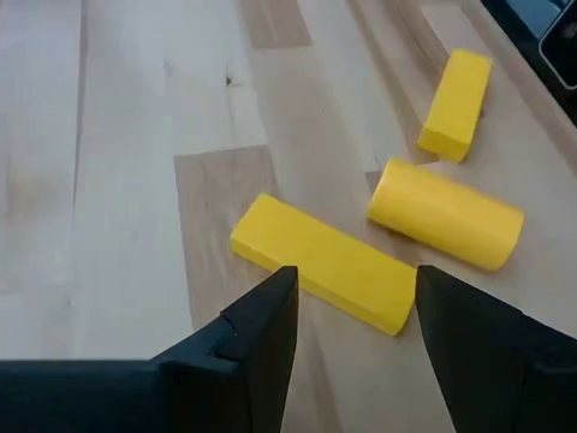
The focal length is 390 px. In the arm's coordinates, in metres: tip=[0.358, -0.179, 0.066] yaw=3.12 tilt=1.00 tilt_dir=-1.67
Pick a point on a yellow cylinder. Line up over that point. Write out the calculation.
Yellow cylinder: pixel (447, 214)
Where the gripper would land: (330, 348)
Gap right in the picture ≈ 0.044 m
Gap up in the picture ≈ 0.046 m
Picture right, in the arm's axes = (cos(yaw), sin(yaw)) = (cos(3.12), sin(3.12)) = (-1.000, 0.022)
Picture up, in the arm's axes = (-sin(yaw), cos(yaw)) = (-0.022, -1.000)
Move = gap right × picture right + gap up × picture up = 0.044 × (-1.000, 0.022) + 0.046 × (-0.022, -1.000) = (-0.045, -0.045) m
New position = tip + move = (0.358, -0.179) + (-0.045, -0.045) = (0.313, -0.224) m
Length of the move = √((-0.045)² + (-0.045)²) = 0.064 m
Already lined up (within 0.02 m)? 0.064 ≥ 0.02, so no
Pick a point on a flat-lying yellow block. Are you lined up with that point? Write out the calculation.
Flat-lying yellow block: pixel (322, 264)
Where the gripper would land: (330, 348)
Gap right in the picture ≈ -0.005 m
Gap up in the picture ≈ 0.027 m
Picture right, in the arm's axes = (cos(yaw), sin(yaw)) = (cos(3.12), sin(3.12)) = (-1.000, 0.022)
Picture up, in the arm's axes = (-sin(yaw), cos(yaw)) = (-0.022, -1.000)
Move = gap right × picture right + gap up × picture up = -0.005 × (-1.000, 0.022) + 0.027 × (-0.022, -1.000) = (0.004, -0.027) m
New position = tip + move = (0.358, -0.179) + (0.004, -0.027) = (0.362, -0.206) m
Length of the move = √(0.004² + (-0.027)²) = 0.027 m
Lined up (within 0.02 m)? 0.027 ≥ 0.02, so no
